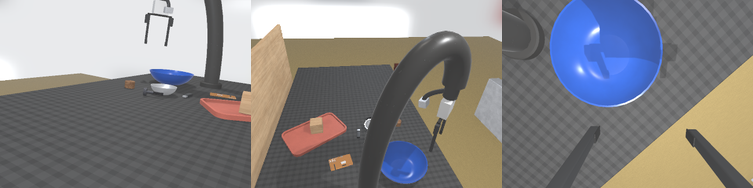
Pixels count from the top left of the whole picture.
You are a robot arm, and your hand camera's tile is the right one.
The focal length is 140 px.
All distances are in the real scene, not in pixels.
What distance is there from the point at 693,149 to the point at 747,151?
500 millimetres

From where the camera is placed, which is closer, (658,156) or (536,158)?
(536,158)

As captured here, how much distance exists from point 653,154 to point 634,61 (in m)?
1.230

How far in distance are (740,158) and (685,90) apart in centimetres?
151.3

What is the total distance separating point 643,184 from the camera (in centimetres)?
136.0

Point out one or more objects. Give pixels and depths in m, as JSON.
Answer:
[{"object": "bowl", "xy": [606, 50], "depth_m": 0.269}]

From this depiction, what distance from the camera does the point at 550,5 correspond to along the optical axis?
10.21 inches

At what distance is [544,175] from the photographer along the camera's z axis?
32.9 cm

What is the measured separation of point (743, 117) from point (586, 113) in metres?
1.459

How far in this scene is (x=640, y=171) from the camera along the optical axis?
133.1cm

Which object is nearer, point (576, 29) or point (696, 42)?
point (576, 29)

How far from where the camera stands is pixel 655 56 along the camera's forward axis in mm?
238

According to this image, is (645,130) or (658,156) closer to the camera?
(645,130)

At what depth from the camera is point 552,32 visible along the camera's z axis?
0.727 ft

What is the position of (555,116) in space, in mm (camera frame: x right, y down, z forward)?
(-159, 50, 301)

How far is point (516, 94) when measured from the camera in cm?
29.3

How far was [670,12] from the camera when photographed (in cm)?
25.8

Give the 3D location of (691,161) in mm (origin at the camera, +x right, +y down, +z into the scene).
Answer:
(614, 642, 1303)
